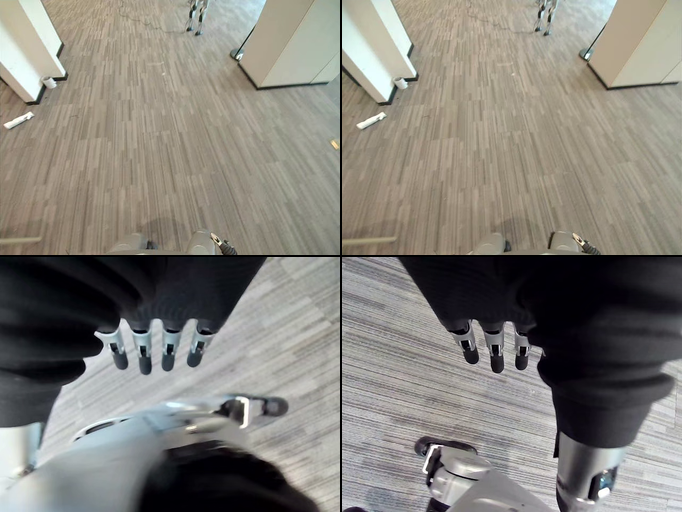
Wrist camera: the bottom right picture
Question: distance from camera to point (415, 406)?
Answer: It's roughly 526 millimeters from the lens.

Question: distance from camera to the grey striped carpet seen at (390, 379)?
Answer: It's roughly 515 millimeters from the lens.

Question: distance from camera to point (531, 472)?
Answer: It's roughly 599 millimeters from the lens.

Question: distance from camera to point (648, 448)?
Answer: It's roughly 737 millimeters from the lens.

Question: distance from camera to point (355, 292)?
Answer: It's roughly 504 millimeters from the lens.

